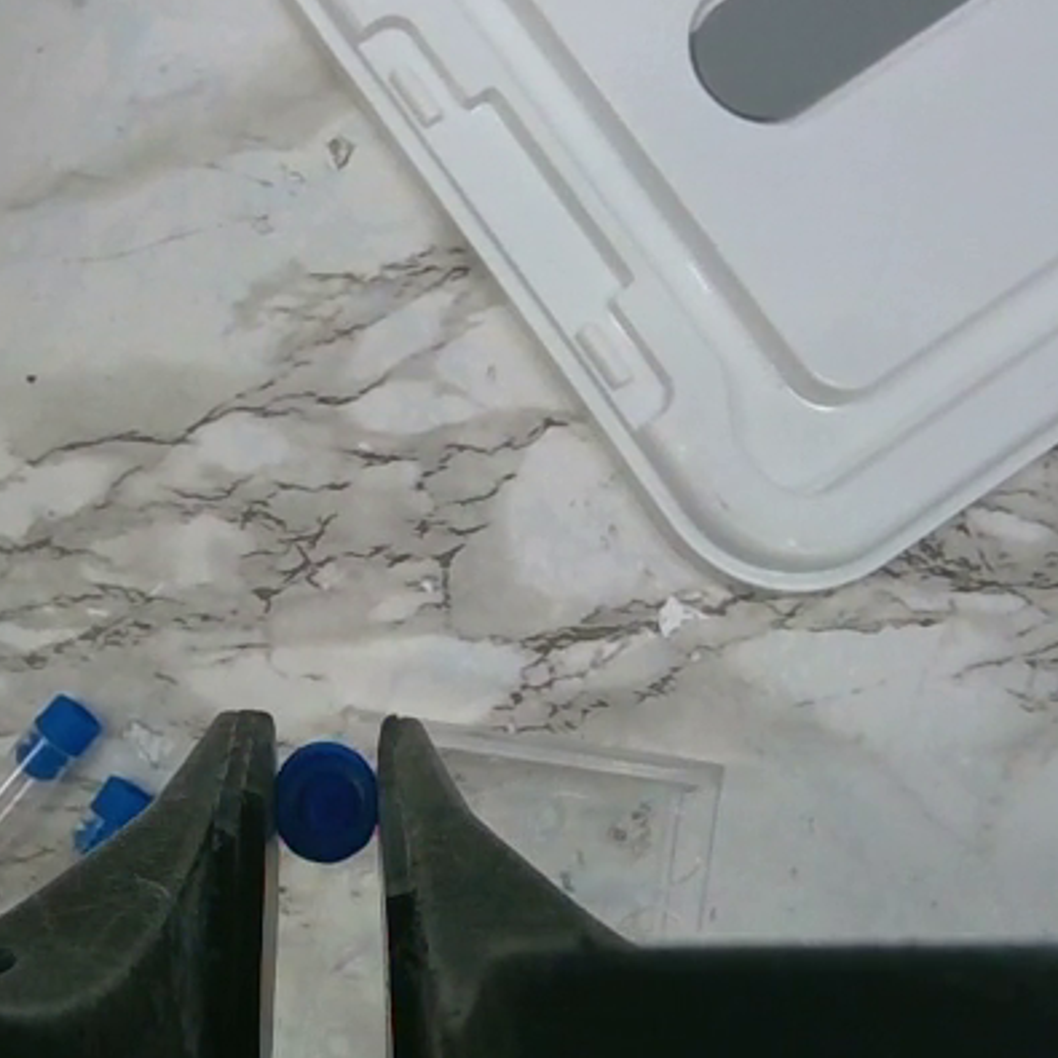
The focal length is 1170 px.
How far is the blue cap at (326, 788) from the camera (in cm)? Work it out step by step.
Real size ~ 1.4 cm
Edge pixels: (326, 743), (326, 863)
Size in the image = 863 - 743 = 120 px
Distance from the camera = focal length * real size / size in the image = 1170 * 1.4 / 120 = 13.7 cm
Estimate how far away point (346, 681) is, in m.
0.263
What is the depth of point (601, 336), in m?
0.254
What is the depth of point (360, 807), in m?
0.135
